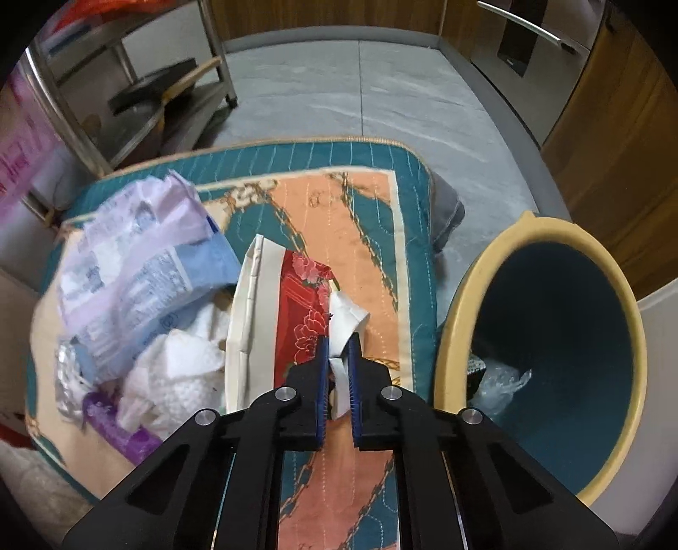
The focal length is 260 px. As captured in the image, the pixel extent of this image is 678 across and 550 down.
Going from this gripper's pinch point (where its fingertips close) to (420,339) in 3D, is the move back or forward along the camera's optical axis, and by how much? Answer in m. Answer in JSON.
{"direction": "forward", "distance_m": 0.029}

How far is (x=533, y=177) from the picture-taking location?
0.486m

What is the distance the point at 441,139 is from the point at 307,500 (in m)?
0.740

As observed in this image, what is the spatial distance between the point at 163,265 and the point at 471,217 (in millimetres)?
528

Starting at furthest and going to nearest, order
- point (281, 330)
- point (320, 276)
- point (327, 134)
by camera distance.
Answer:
point (327, 134) > point (320, 276) > point (281, 330)

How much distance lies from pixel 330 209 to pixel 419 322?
0.353 feet

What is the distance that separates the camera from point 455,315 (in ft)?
0.447

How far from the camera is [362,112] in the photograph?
62.5 cm

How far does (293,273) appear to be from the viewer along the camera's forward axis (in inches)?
4.80

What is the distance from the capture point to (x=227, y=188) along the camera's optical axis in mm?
217

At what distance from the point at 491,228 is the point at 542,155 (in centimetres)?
25.7

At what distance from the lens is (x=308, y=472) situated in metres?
0.129

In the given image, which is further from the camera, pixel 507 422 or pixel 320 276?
pixel 507 422

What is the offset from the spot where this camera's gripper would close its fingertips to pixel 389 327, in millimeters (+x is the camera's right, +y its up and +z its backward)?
(31, 6, -33)

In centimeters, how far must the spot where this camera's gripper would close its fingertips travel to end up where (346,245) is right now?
8.4

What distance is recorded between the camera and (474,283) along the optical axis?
14.3cm

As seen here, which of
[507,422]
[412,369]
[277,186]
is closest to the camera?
[412,369]

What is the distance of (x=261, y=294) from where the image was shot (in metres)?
0.108

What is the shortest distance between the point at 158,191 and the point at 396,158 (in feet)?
0.665

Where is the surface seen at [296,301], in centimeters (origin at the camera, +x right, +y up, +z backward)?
(-2.0, -1.0, -11.7)

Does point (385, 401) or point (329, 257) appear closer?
point (385, 401)

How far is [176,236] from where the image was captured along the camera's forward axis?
0.142 m

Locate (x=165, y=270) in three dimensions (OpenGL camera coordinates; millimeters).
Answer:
(-106, 6, -134)

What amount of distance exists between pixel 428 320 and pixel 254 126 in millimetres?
707

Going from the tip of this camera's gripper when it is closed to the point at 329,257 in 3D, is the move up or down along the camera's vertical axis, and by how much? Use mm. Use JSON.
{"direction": "up", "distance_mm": 52}

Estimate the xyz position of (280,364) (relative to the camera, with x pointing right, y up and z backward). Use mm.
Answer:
(-25, -36, -104)

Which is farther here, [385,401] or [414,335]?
[414,335]
